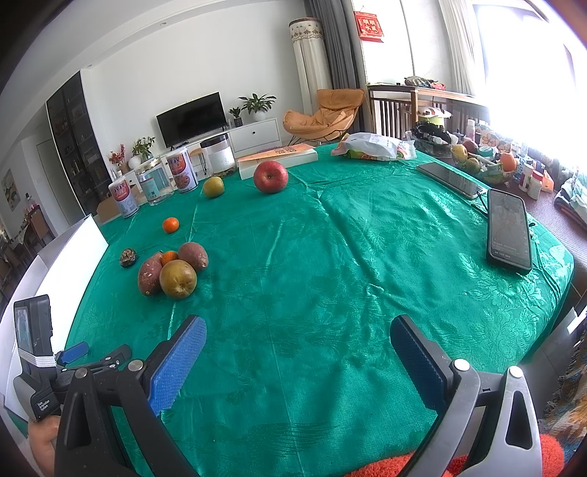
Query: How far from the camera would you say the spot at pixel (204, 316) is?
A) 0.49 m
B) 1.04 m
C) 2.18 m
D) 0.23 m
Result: D
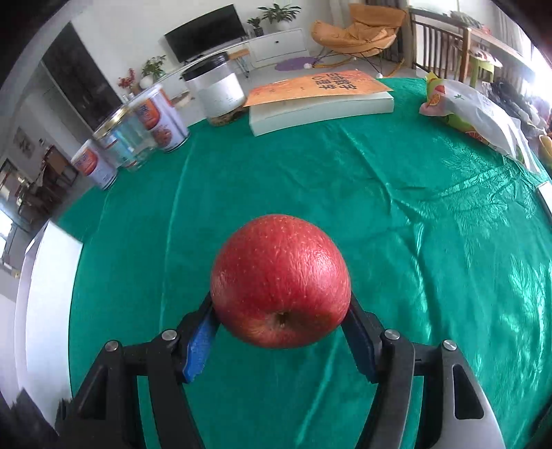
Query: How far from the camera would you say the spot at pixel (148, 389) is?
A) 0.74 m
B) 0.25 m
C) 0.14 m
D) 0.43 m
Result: C
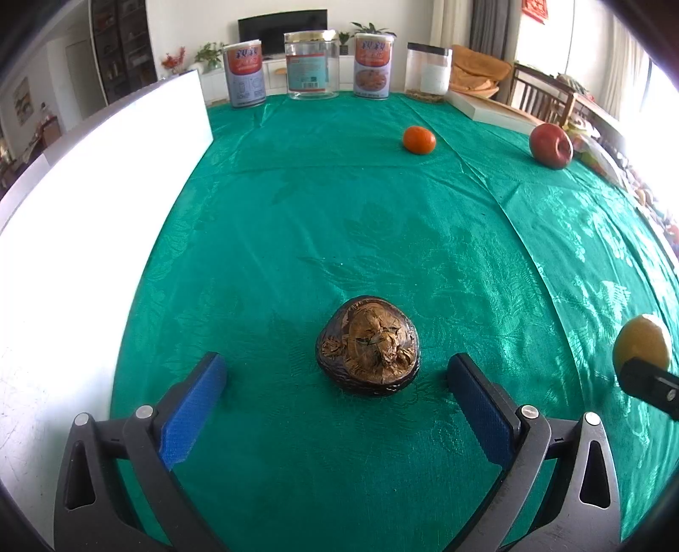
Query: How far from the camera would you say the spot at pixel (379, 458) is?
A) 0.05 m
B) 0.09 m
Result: B
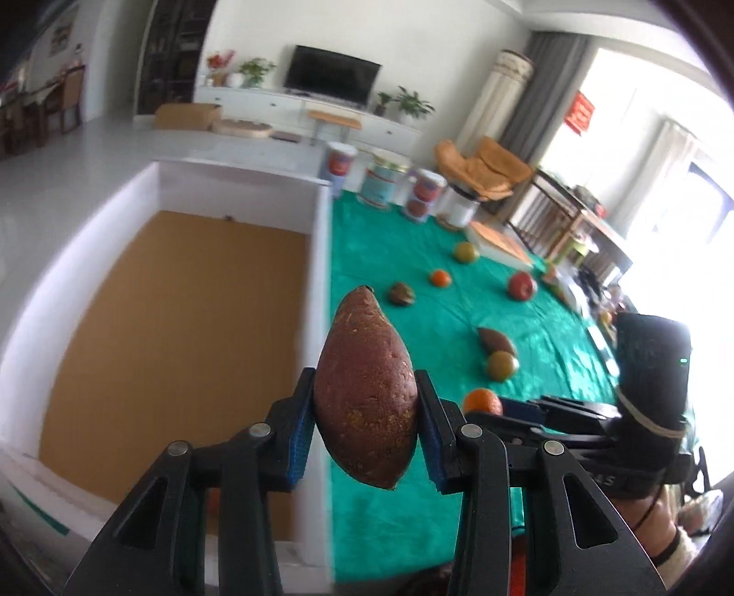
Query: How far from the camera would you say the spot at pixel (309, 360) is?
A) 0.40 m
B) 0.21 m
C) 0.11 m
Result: B
